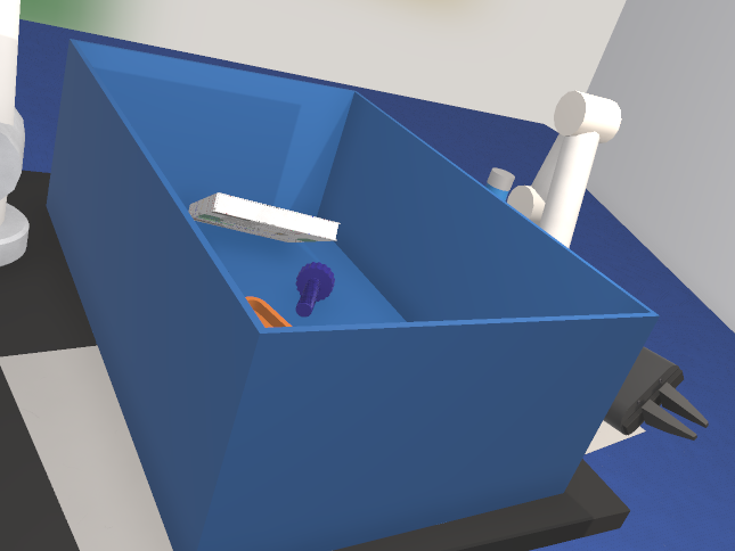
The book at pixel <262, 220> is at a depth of 84.7 cm.
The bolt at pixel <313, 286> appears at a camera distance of 91.4 cm.
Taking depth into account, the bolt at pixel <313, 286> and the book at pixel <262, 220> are 11.5 cm apart.
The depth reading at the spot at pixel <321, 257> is 106.9 cm.
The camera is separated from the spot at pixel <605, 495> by 77.9 cm.
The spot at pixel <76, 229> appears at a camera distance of 82.5 cm.
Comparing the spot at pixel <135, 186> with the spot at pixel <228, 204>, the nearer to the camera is the spot at pixel <135, 186>.
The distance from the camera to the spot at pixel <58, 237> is 90.0 cm.
